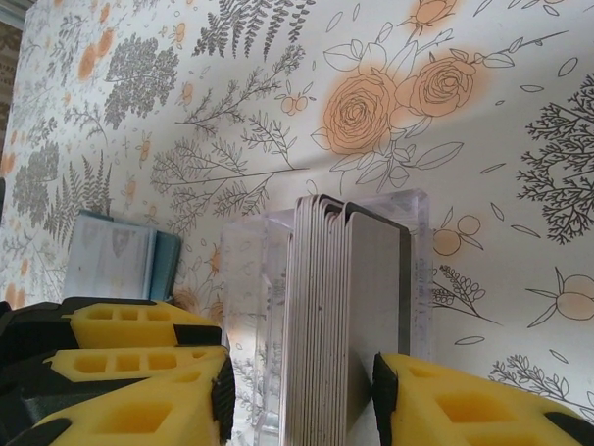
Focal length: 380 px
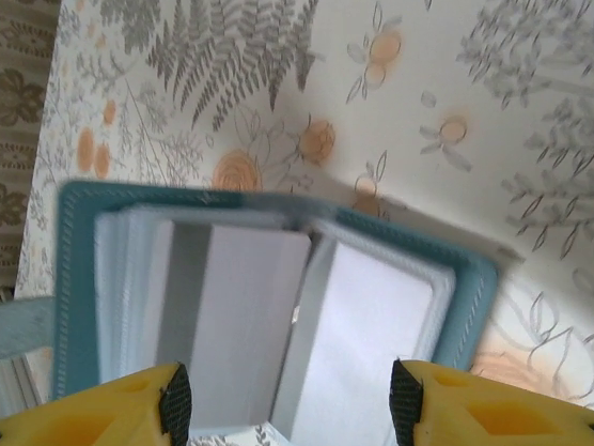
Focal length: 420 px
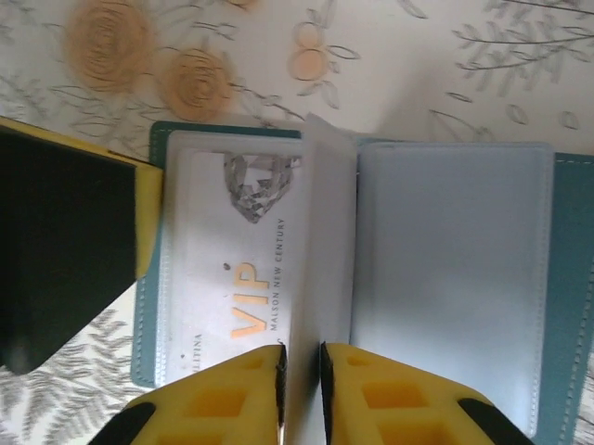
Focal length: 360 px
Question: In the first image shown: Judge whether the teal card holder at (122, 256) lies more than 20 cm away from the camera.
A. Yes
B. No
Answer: A.

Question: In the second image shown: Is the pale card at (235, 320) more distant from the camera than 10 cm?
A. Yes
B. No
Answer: A.

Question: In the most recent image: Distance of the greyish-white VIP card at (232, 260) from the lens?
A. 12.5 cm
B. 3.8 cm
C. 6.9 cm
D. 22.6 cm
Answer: A.

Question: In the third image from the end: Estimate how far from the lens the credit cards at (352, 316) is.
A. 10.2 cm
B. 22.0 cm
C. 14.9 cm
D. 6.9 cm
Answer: A.

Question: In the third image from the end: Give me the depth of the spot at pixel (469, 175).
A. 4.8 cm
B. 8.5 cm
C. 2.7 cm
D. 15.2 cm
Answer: D.

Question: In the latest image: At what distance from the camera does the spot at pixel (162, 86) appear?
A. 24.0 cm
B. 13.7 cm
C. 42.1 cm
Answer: B.

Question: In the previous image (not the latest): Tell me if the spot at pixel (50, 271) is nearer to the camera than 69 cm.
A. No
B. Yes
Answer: B.

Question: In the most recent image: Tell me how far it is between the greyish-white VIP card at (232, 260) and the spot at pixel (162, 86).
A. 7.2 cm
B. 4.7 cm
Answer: A.

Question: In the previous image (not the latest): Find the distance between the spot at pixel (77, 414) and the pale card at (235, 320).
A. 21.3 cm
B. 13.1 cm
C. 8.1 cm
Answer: C.

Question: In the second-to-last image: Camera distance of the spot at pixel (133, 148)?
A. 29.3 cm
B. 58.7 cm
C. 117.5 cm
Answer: A.

